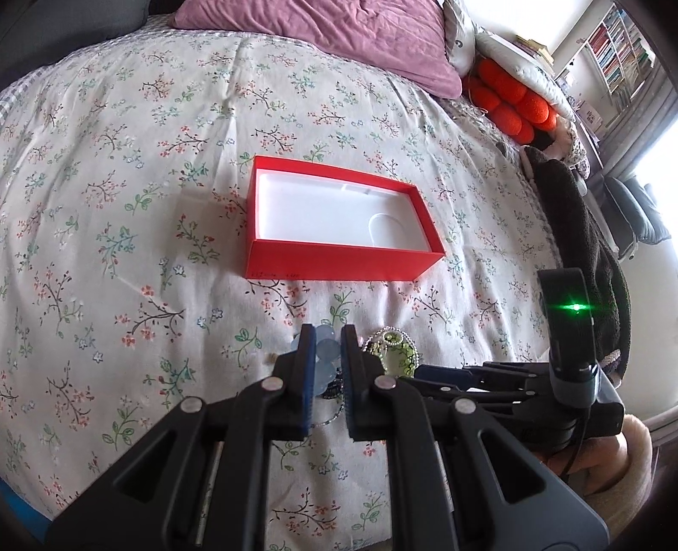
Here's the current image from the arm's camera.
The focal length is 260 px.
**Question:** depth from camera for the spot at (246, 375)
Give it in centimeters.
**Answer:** Around 18.1 centimeters.

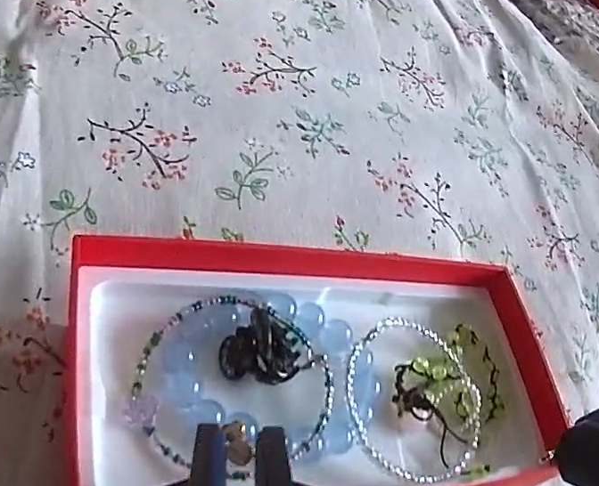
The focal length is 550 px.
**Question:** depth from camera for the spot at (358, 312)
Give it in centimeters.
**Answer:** Around 20.1 centimeters.

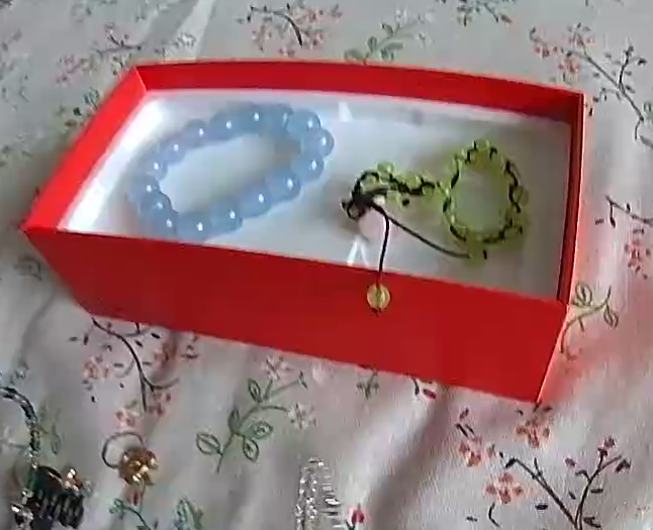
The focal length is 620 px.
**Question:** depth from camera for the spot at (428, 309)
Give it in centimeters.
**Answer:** Around 16.9 centimeters.

